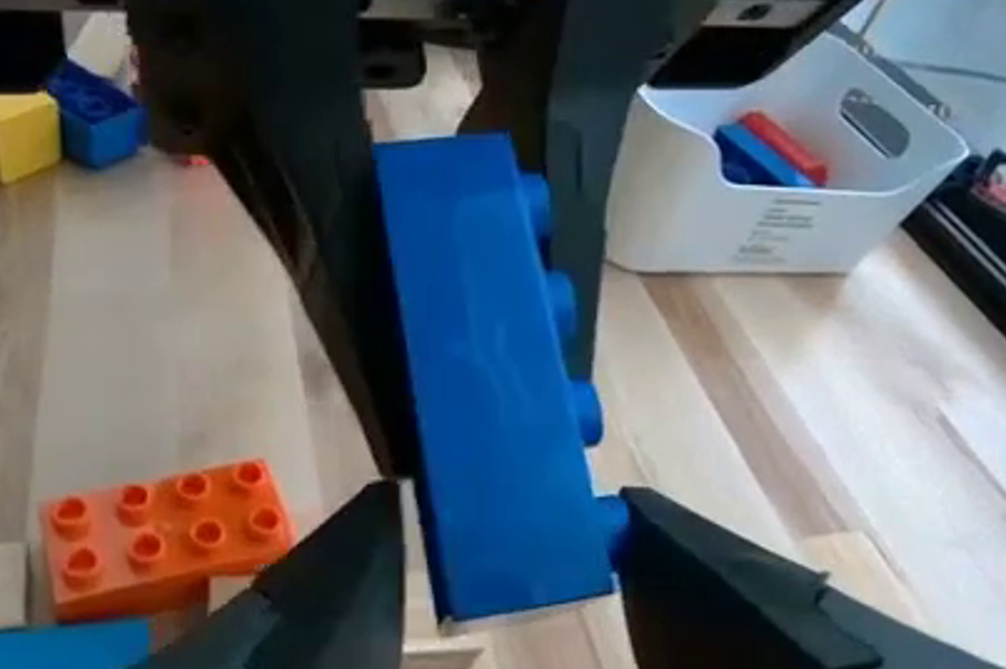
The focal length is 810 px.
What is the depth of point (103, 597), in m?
0.20
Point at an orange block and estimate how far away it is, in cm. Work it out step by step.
Pixel: (141, 537)
Endpoints: (49, 566), (287, 520)
Size in pixels = sqrt((287 - 49)^2 + (566 - 520)^2) = 242 px
Physical size ≈ 6.1 cm
Depth = focal length * physical size / size in pixels = 810 * 6.1 / 242 = 20.4 cm
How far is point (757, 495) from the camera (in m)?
0.32
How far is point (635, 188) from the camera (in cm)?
36.8
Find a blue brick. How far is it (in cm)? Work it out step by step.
Pixel: (517, 522)
Endpoints: (412, 384), (563, 364)
Size in pixels = sqrt((563 - 412)^2 + (384 - 364)^2) = 152 px
Physical size ≈ 1.9 cm
Depth = focal length * physical size / size in pixels = 810 * 1.9 / 152 = 10.1 cm
